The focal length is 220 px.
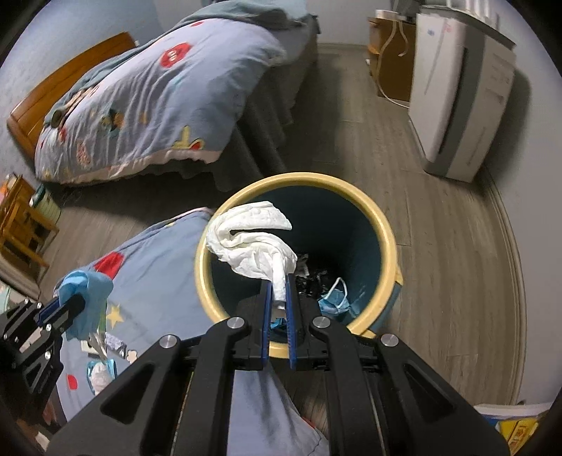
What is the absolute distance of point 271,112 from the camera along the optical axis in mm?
505

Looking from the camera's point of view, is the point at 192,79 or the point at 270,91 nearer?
the point at 192,79

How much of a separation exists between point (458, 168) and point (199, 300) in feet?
2.785

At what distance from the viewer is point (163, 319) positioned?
0.864ft

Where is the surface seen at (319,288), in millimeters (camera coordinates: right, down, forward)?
(80, 113, 400)

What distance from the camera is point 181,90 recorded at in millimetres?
275

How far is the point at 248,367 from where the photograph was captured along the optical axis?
0.063 m

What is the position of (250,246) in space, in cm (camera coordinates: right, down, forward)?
(-1.6, 1.0, 12.5)

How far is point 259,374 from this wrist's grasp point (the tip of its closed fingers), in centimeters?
19.2

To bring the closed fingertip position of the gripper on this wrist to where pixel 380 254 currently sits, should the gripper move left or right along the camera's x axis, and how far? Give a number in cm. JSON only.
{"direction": "right", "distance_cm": 12.8}

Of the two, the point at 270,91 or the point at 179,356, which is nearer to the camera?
the point at 179,356

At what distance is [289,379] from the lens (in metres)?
0.386

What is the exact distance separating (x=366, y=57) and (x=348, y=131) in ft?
5.410

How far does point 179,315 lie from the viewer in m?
0.263

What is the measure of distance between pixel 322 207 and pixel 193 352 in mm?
307

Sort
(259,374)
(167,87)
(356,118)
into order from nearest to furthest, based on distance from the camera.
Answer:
(259,374), (167,87), (356,118)

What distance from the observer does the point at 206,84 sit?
0.261m

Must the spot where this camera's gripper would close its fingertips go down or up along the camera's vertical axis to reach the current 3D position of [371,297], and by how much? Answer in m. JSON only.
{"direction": "down", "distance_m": 0.041}

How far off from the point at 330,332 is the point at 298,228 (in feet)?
1.077

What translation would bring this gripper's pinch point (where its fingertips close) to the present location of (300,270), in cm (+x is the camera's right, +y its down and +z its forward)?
(4.5, 4.7, 30.8)

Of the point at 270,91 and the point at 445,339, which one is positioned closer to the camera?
the point at 445,339

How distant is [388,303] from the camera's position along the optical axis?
0.675ft

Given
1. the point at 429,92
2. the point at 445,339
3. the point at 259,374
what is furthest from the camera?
the point at 429,92

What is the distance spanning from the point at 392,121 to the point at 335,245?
795 mm

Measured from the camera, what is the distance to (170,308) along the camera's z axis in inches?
10.68

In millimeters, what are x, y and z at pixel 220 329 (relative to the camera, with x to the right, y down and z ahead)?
(-21, 37, 72)

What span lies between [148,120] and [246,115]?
23.7cm
